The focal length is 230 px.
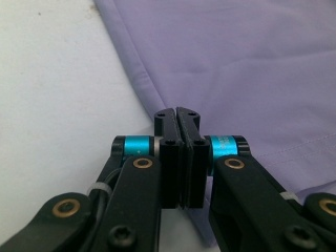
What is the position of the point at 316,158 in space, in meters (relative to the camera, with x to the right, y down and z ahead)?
(0.069, 0.015, 0.110)

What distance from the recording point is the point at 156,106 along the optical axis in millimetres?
127

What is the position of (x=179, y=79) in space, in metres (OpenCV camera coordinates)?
(0.006, -0.029, 0.140)

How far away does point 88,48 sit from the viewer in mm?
144

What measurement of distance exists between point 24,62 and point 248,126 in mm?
134

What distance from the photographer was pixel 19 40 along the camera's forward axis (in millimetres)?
140

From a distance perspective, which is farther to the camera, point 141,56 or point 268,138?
point 141,56

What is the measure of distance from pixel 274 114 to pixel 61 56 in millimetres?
132

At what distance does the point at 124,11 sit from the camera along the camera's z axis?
0.546 ft

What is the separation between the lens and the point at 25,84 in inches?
4.88

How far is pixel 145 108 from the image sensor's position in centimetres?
12.7

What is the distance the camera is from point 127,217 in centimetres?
5.1

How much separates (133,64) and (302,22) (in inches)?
5.52

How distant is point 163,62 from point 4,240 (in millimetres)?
121

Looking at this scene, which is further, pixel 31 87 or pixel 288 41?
pixel 288 41

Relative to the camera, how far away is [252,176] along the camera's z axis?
0.221ft

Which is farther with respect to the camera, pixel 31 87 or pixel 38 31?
pixel 38 31
